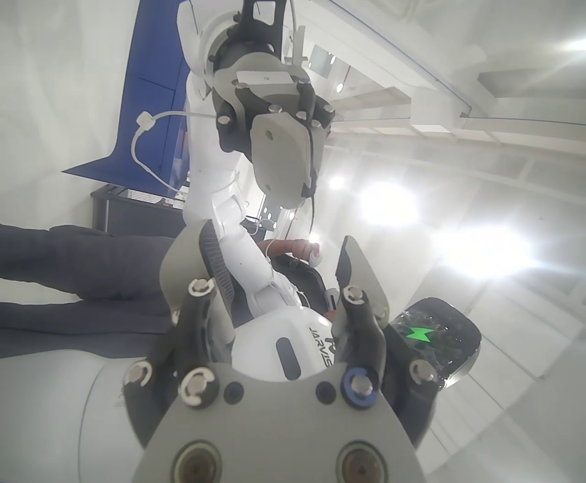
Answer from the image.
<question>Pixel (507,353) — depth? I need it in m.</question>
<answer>3.61 m</answer>
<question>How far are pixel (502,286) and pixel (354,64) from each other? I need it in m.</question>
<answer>5.13 m</answer>
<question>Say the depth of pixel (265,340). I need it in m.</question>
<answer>0.36 m</answer>
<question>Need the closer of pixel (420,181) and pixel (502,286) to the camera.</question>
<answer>Pixel (502,286)</answer>
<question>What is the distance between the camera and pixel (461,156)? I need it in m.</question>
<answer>4.68 m</answer>
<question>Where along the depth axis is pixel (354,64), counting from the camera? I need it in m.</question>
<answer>4.15 m</answer>
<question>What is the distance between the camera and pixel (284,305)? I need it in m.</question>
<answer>0.54 m</answer>
